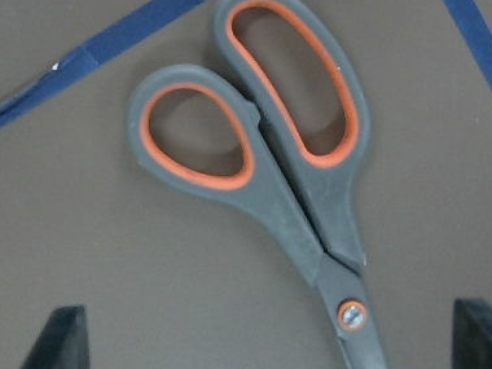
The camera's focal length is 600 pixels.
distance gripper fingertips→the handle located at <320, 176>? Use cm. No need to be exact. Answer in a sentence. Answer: Distance from the claw tips to the handle located at <320, 176> is estimated at 6 cm.
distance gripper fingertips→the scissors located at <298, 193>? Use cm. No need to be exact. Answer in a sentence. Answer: Distance from the claw tips to the scissors located at <298, 193> is estimated at 6 cm.
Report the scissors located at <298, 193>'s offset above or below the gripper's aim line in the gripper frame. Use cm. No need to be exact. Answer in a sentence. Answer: The up/down offset of the scissors located at <298, 193> from the tool axis, in the end effector's frame, is 2 cm up.
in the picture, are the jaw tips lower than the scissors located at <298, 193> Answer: Yes.
